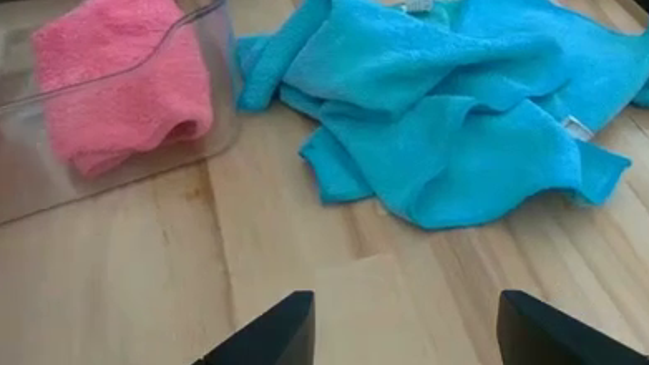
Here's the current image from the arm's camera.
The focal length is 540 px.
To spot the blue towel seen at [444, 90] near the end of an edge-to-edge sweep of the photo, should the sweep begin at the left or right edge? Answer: left
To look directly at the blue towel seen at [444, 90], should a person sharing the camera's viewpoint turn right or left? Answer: right
